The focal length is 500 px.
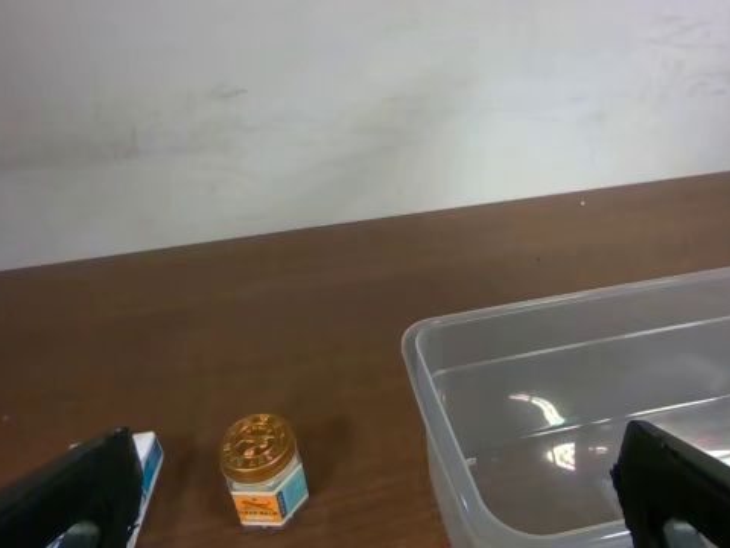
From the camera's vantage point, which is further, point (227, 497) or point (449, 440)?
point (227, 497)

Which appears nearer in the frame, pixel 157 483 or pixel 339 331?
pixel 157 483

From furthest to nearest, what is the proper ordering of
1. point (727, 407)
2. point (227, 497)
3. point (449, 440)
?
point (727, 407) → point (227, 497) → point (449, 440)

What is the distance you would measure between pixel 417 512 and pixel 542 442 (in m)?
0.091

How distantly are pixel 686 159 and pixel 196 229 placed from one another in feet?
2.171

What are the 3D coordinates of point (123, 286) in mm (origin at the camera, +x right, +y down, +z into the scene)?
(-255, 14, 532)

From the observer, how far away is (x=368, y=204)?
62.6cm

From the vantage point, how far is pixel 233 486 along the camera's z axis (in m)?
0.250

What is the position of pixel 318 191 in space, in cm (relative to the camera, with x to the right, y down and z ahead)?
(-5.6, -10.1, 60.8)

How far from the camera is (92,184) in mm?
566

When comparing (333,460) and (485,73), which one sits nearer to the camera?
(333,460)

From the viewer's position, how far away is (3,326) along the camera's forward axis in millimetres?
481

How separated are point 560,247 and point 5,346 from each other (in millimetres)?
548

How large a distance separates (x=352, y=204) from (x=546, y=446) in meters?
0.398

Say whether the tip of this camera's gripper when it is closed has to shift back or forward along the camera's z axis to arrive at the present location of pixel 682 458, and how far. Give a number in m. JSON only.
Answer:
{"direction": "back", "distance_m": 0.021}

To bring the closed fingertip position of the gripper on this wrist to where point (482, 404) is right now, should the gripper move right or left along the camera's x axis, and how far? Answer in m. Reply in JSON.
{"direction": "right", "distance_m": 0.066}

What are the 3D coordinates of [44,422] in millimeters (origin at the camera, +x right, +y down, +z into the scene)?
(-230, 106, 360)

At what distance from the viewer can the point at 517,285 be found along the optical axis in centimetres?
46.8

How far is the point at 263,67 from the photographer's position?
0.537 m

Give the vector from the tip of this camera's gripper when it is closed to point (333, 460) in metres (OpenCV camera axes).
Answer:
(-0.022, 0.081, 0.211)

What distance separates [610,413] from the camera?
12.07 inches

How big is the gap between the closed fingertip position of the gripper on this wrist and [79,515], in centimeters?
5.0

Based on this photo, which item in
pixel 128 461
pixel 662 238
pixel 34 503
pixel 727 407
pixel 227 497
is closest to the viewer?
pixel 34 503

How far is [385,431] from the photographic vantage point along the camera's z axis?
0.324 m

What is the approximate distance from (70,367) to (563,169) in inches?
23.48

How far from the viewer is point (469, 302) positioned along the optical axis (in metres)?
0.449

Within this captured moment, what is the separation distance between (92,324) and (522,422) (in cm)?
39.4
